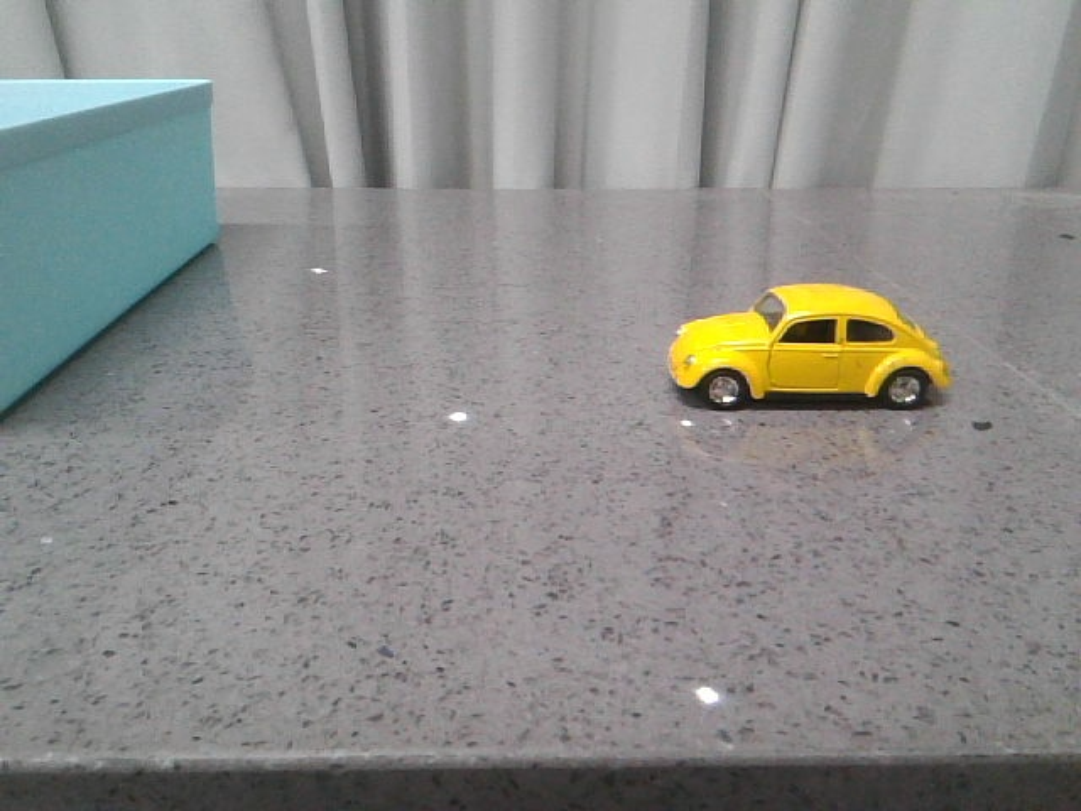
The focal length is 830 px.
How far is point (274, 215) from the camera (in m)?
0.76
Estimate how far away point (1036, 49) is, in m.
0.72
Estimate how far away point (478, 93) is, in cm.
82.2
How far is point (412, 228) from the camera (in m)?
0.78
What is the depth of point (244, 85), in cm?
71.2
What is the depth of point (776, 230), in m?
0.77
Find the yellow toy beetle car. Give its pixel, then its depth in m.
(821, 338), 0.313 m
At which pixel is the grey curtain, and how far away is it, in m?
(309, 95), 0.791 m
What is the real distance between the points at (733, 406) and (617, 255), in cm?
50.1
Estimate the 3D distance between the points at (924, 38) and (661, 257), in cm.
31.5
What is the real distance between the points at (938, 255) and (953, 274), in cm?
2.4
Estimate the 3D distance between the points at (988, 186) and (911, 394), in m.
0.56
